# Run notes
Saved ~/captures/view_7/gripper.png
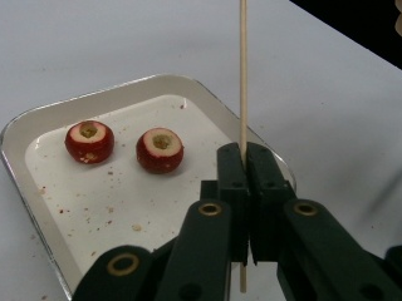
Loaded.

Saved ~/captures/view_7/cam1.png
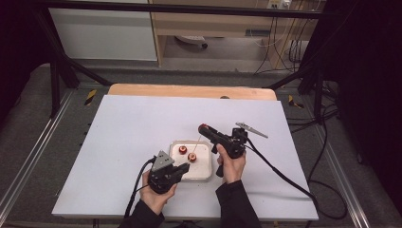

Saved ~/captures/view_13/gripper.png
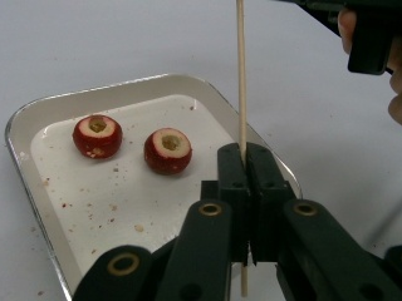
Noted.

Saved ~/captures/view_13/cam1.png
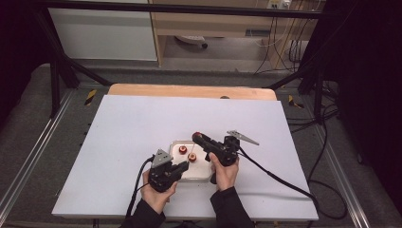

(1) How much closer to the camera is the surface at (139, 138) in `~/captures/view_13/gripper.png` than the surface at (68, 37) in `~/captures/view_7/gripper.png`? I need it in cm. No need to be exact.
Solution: 8
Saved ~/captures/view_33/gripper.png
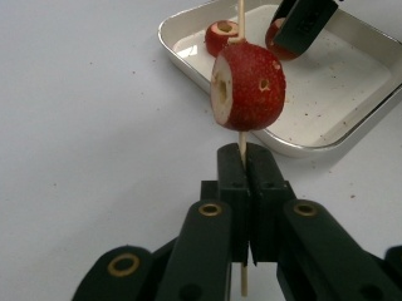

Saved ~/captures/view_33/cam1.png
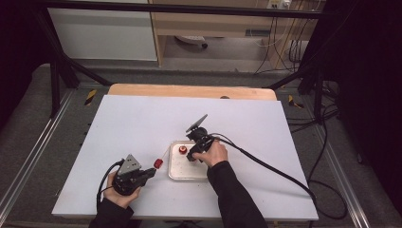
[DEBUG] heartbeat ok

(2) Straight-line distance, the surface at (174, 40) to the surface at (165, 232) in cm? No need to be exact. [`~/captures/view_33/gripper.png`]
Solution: 15
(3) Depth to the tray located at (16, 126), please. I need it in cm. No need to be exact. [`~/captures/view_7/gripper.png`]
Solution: 18
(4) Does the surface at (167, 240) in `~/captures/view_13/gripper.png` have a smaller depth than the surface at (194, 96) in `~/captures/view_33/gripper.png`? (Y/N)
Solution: Y.
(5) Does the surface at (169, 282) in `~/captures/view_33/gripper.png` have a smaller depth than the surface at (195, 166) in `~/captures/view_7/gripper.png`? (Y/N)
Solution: Y.
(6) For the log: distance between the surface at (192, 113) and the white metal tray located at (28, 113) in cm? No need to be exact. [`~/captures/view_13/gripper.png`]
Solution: 12
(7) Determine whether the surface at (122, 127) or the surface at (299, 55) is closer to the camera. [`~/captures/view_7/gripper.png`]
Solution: surface at (122, 127)
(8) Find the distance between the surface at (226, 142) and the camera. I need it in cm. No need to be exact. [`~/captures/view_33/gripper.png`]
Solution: 16
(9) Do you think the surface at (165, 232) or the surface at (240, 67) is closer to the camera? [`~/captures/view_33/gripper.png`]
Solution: surface at (240, 67)
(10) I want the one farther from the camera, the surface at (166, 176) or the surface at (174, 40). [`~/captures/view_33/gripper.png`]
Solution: surface at (174, 40)
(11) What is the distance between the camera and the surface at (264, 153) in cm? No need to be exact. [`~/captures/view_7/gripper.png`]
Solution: 9
